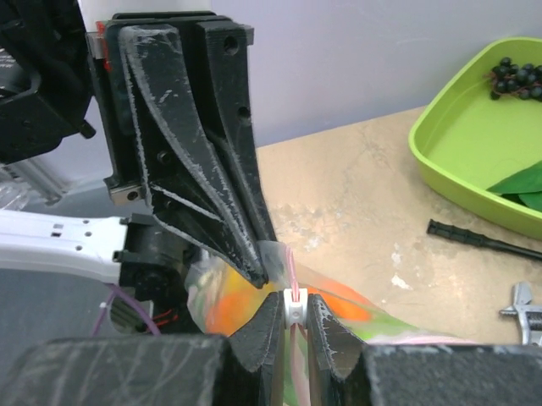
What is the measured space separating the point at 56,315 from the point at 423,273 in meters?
0.54

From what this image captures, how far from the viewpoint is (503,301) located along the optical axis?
43.2 centimetres

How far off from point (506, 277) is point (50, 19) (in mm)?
524

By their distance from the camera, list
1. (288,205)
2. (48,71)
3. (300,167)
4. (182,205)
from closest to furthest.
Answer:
(182,205)
(48,71)
(288,205)
(300,167)

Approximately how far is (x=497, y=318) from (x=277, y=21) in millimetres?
515

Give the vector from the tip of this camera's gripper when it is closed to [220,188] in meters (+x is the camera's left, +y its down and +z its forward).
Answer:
(0.033, -0.045, 0.026)

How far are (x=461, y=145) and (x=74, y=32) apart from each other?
1.870 ft

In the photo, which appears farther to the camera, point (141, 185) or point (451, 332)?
point (451, 332)

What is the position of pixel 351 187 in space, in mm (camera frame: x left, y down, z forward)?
(-133, -26, 595)

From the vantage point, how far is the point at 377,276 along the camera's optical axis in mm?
493

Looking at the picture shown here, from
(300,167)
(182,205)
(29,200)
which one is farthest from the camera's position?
(29,200)

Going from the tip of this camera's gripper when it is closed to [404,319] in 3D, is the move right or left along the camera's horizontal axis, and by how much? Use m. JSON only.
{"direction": "right", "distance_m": 0.159}

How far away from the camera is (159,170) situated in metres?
0.19

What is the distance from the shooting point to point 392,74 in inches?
25.45

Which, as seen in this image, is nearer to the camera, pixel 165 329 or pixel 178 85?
pixel 178 85

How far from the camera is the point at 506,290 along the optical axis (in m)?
0.44

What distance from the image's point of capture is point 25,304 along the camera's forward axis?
23.53 inches

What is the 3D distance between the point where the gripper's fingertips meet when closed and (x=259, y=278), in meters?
0.03

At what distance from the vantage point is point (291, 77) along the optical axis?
0.63 m

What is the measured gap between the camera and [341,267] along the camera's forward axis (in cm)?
51.5

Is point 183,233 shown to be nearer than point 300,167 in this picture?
Yes

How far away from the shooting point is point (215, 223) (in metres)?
0.19

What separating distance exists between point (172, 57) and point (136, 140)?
2.05 inches

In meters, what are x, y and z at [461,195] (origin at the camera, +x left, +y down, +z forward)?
(-0.264, -0.010, 0.486)

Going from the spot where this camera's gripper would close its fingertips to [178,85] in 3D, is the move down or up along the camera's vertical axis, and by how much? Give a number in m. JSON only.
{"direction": "up", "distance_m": 0.089}

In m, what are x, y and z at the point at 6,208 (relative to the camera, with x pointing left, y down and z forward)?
(0.485, 0.011, 0.714)

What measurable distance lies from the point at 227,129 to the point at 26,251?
1.064 ft
